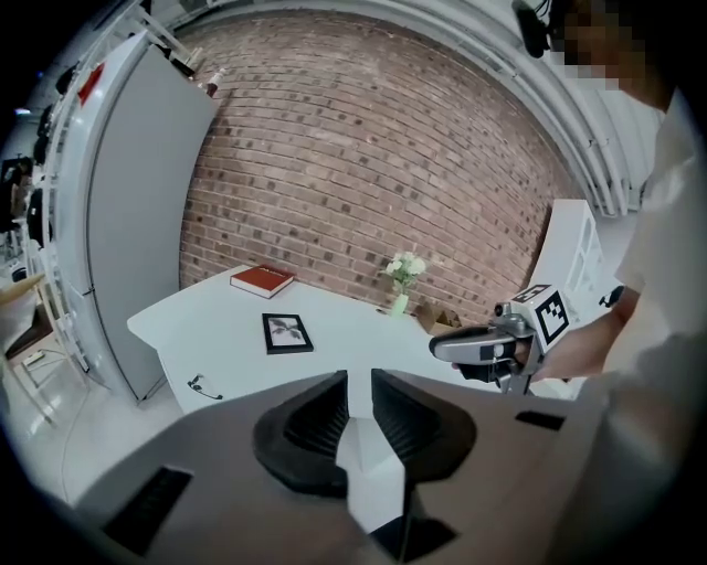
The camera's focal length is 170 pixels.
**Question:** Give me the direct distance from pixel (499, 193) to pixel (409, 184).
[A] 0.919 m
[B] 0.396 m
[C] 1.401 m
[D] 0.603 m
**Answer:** D

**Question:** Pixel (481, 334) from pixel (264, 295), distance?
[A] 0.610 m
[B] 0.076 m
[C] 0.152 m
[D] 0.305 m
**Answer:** A

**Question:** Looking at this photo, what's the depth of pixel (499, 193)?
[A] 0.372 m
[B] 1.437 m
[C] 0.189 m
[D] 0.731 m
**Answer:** D

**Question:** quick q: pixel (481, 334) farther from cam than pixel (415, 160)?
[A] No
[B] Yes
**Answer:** A

